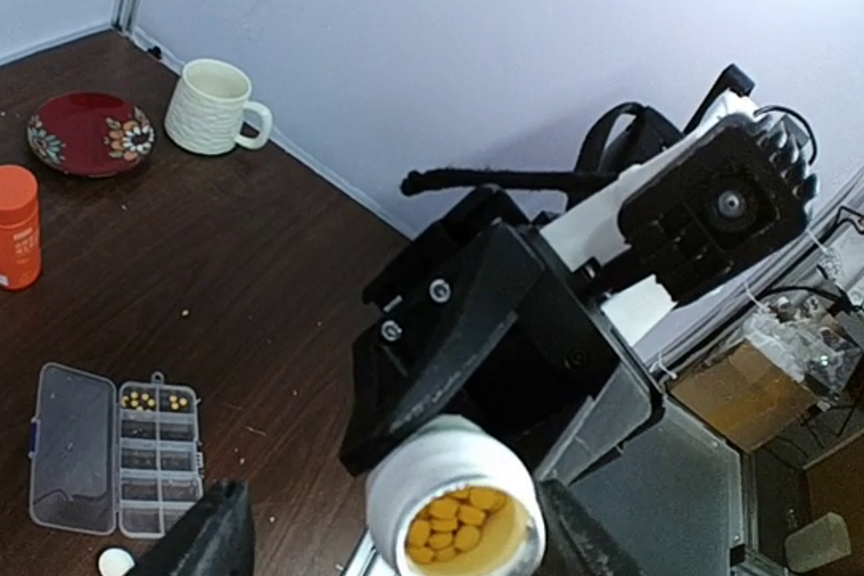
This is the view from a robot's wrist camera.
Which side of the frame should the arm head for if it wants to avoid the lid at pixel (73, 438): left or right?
right

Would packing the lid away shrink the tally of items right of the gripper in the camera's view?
no

